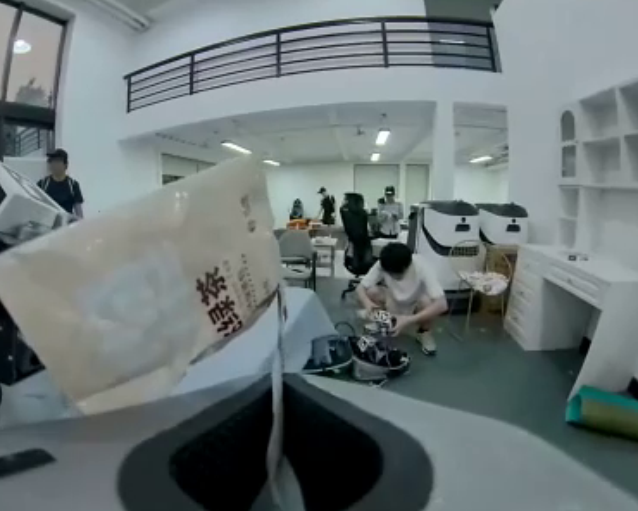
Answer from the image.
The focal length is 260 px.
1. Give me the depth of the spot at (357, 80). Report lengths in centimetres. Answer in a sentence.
The spot at (357, 80) lies at roughly 300.9 centimetres from the camera.
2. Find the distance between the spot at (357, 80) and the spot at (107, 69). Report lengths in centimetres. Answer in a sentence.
The spot at (357, 80) and the spot at (107, 69) are 428.0 centimetres apart.
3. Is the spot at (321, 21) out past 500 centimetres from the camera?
no
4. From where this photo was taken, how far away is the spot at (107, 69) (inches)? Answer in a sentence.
The z-distance from the camera to the spot at (107, 69) is 119.7 inches.
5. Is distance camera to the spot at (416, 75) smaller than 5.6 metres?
yes
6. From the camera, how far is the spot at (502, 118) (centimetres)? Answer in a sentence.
From the lens, the spot at (502, 118) is about 313.9 centimetres away.
